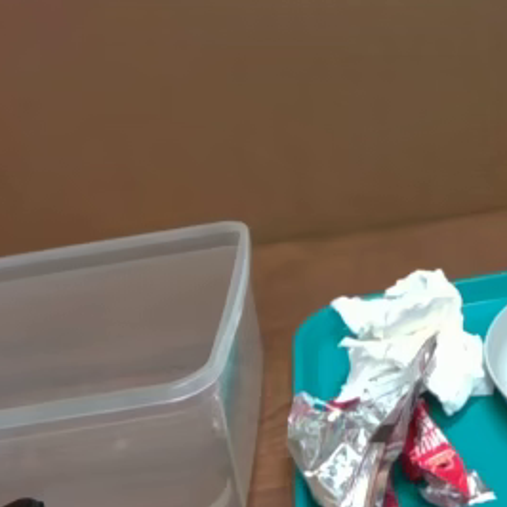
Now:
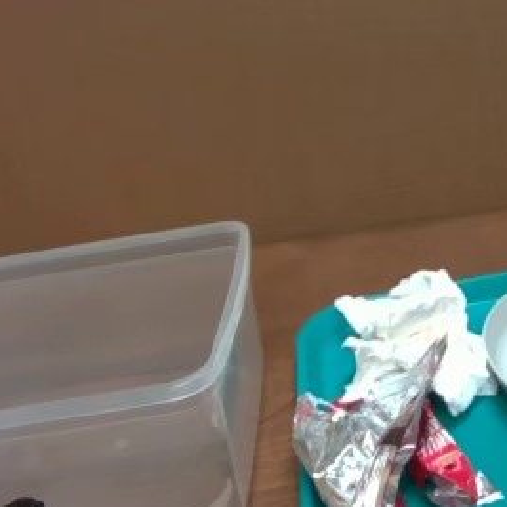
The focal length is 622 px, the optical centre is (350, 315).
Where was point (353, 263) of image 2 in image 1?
[352, 264]
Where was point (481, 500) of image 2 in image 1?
[473, 499]
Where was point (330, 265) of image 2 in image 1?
[330, 265]
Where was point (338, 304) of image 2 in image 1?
[334, 304]
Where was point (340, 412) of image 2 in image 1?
[336, 412]
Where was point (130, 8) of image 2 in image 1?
[129, 8]
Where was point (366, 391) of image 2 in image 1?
[362, 390]
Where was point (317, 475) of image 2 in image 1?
[309, 474]
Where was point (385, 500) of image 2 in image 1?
[374, 497]
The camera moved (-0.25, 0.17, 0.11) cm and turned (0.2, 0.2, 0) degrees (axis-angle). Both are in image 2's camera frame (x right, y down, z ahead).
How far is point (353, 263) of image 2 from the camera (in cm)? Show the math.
In image 1: (352, 264)
Lens distortion: small
Without the rotation = (352, 264) rotated by (-0.2, -0.2, 0) degrees = (350, 266)
Disparity in x = 350 - 353 = -3 px, too small to triangulate
Depth by eye ≈ 55.9 cm
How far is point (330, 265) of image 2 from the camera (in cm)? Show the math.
In image 1: (330, 265)
Lens distortion: small
Without the rotation = (330, 265) rotated by (-0.2, -0.2, 0) degrees = (328, 267)
Disparity in x = 328 - 330 = -2 px, too small to triangulate
Depth by eye ≈ 56.3 cm
